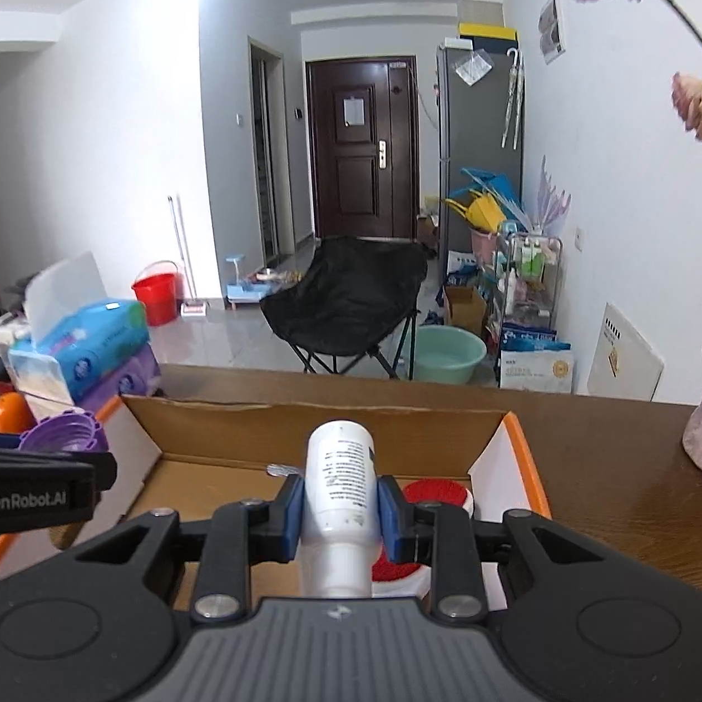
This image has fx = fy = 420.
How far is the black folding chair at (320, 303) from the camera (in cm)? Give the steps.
Real size ≈ 57.1 cm
Endpoints: (261, 299), (416, 311)
Size in the image = √((416 - 261)² + (311 - 299)²) = 155 px
Distance = focal length · real size / size in the image = 420 · 57.1 / 155 = 154.7 cm
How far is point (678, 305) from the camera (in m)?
0.728
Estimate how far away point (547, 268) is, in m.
1.624
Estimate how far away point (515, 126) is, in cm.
213.8
